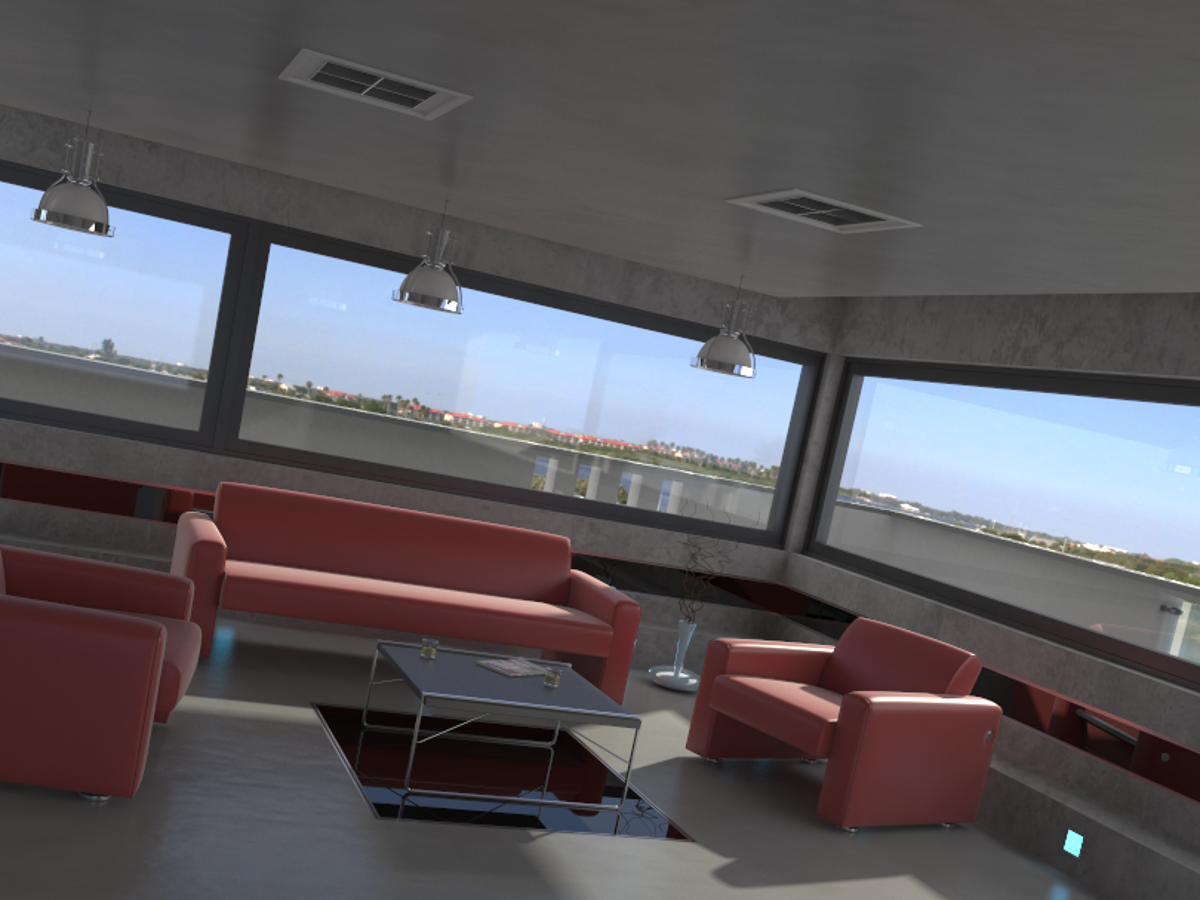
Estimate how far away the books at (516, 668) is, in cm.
637.0
